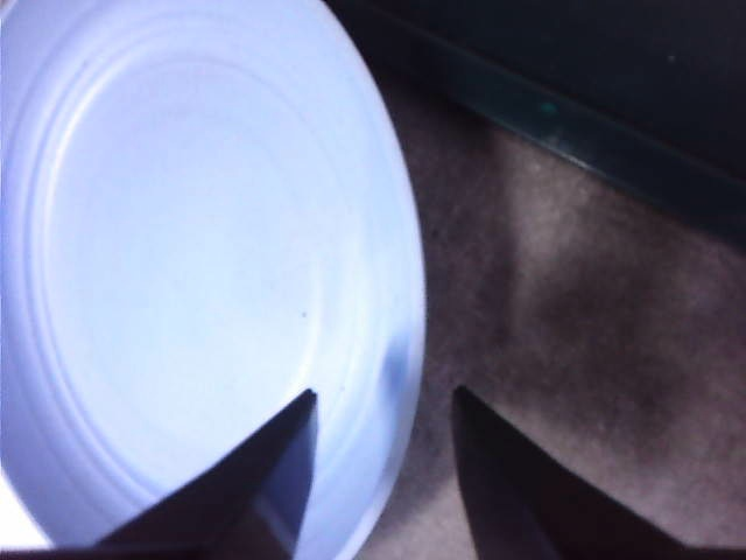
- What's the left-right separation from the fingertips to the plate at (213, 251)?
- Close to 0.051 metres left.
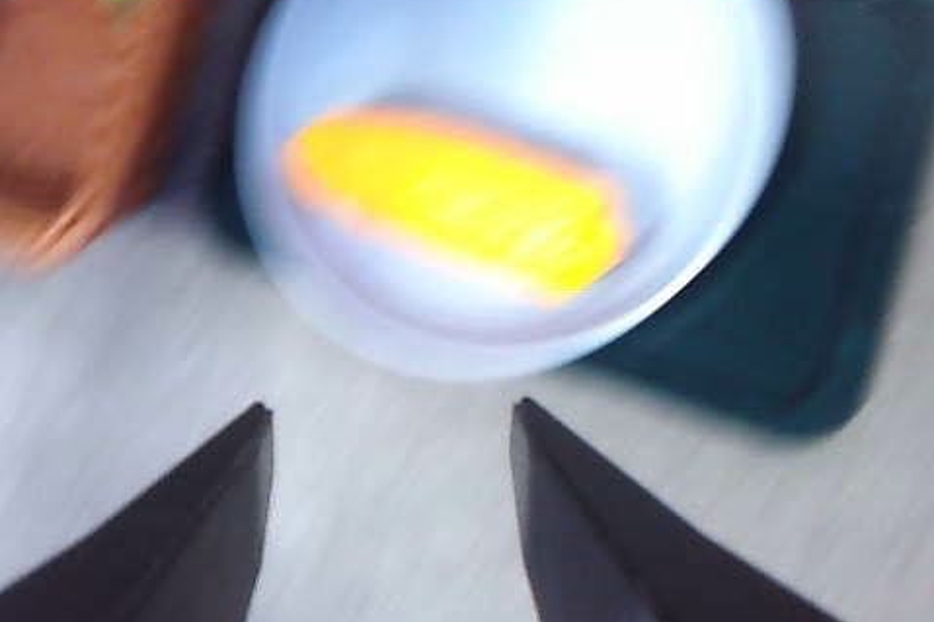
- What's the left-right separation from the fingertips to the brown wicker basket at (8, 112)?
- Close to 0.195 metres left.
